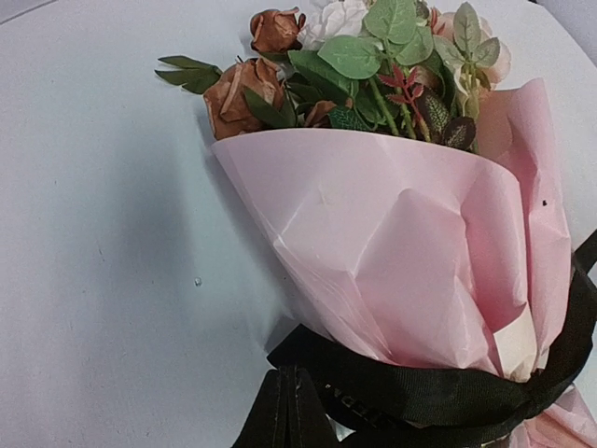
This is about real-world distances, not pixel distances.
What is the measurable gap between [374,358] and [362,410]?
0.087 feet

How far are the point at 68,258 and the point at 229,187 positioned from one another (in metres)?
0.11

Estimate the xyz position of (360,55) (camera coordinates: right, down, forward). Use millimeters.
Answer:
(40, -94, 164)

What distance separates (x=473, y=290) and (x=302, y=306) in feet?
0.29

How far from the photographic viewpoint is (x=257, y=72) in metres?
0.17

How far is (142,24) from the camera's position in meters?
0.24

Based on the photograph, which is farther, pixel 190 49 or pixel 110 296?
pixel 190 49

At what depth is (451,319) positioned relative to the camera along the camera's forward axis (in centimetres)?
11.5

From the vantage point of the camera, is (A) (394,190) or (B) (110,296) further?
(B) (110,296)

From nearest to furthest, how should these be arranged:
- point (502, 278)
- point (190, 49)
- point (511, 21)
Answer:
point (502, 278) < point (190, 49) < point (511, 21)

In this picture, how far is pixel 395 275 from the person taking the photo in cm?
12.7

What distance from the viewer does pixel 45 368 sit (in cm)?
13.3

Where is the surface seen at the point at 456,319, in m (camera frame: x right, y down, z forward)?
(0.068, 0.042, 0.114)

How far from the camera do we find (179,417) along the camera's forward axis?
0.450 ft

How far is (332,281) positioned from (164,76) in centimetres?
19.7

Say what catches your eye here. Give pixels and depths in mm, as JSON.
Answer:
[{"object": "paper", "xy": [393, 234], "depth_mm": 130}, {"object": "ribbon", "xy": [448, 391], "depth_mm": 108}]

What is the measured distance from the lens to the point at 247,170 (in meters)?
0.14

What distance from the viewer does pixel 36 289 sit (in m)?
0.15
